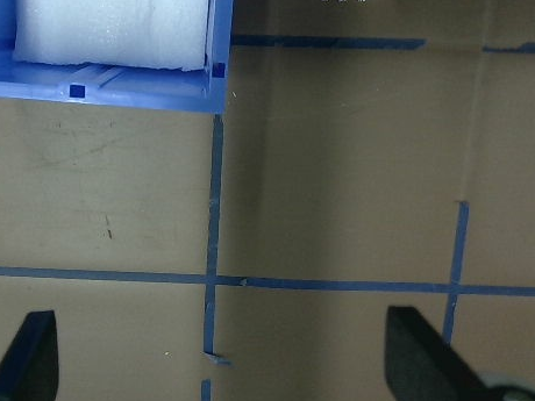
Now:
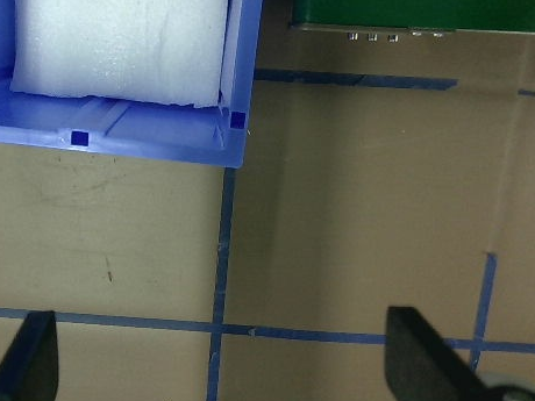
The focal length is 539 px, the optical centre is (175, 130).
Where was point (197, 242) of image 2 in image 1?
[189, 199]
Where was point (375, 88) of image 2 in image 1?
[349, 50]
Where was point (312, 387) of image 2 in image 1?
[301, 333]
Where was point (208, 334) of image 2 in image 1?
[203, 285]
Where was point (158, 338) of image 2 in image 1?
[157, 291]
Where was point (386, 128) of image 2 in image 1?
[361, 87]
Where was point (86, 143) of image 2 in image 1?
[83, 95]
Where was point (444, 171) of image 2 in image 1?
[417, 125]
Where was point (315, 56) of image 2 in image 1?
[293, 21]
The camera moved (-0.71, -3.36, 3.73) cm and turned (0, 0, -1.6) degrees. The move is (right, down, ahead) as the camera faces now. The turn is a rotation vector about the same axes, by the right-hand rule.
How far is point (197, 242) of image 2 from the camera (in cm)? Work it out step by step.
Match in image 1: (189, 199)
Lens distortion: small
With the camera's turn undone = (189, 199) rotated by (0, 0, 1.6) degrees = (187, 199)
Disparity in y = 199 - 242 = -43 px
Pixels from centre = 199 - 130 = 69 px
Depth = (focal length × move down - pixels from centre × move ahead) / disparity = (539 × (-3.36) - 69 × 3.73) / (-43) = (-1811.04 - 257.37) / (-43) = -2068.41 / (-43) = 48.1 cm
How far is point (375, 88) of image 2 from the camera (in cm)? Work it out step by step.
Match in image 1: (349, 50)
Lens distortion: small
With the camera's turn undone = (349, 50) rotated by (0, 0, 1.6) degrees = (351, 55)
Disparity in y = 55 - 88 = -33 px
Pixels from centre = 55 - 130 = -75 px
Depth = (focal length × move down - pixels from centre × move ahead) / disparity = (539 × (-3.36) - (-75) × 3.73) / (-33) = (-1811.04 - (-279.75)) / (-33) = -1531.29 / (-33) = 46.4 cm
